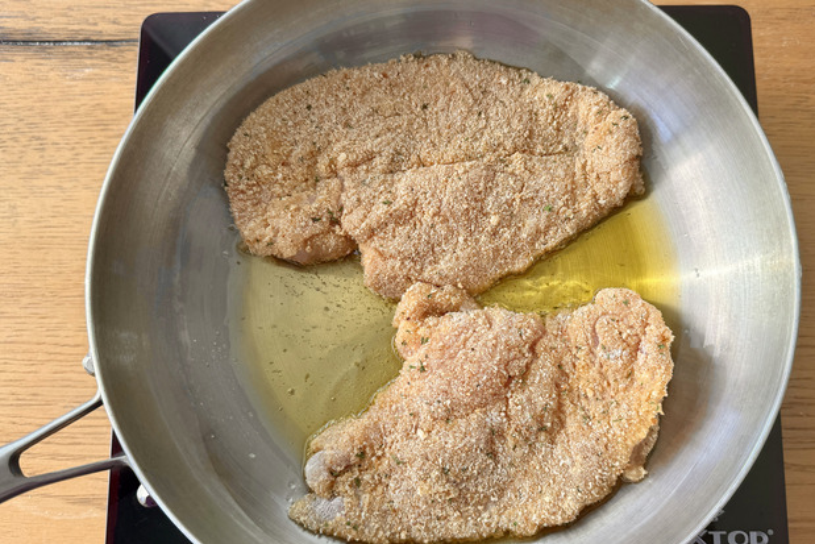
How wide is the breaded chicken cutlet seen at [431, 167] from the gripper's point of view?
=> 10.1 cm, roughly.
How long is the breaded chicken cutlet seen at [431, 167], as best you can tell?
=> close to 18.6 cm
